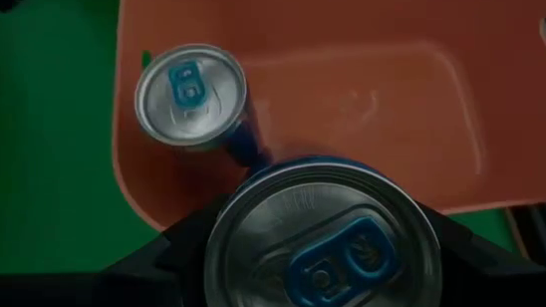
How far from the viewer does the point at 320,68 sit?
11.56 inches

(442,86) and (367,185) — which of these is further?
(442,86)

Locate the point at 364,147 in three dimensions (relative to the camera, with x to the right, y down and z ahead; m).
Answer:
(0.075, -0.005, 0.269)

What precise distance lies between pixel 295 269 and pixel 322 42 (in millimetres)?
256

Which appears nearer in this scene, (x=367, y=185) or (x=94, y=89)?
(x=367, y=185)

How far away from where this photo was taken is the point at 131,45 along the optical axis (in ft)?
0.568

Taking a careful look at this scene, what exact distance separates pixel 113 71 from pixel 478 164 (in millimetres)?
334

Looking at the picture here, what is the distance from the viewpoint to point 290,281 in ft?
0.219

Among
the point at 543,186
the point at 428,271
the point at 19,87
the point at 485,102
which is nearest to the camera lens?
the point at 428,271

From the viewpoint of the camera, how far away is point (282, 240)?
7.0cm

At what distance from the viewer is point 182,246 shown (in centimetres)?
6.8

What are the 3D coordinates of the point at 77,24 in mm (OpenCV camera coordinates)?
(-201, -132, 327)

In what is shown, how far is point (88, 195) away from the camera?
27.2cm

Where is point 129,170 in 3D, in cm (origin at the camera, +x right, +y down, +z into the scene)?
(-6.8, 0.8, 15.3)

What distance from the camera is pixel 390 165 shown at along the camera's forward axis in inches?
10.35

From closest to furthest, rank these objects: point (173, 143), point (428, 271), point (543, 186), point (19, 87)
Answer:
1. point (428, 271)
2. point (173, 143)
3. point (543, 186)
4. point (19, 87)

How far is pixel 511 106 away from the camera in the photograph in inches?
9.56

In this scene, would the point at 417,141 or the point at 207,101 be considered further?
the point at 417,141

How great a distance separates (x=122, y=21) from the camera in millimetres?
170

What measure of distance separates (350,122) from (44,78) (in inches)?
11.55

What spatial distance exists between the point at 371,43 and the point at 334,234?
0.265m

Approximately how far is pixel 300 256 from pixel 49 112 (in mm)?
320

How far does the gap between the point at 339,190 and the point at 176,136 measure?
0.251 ft
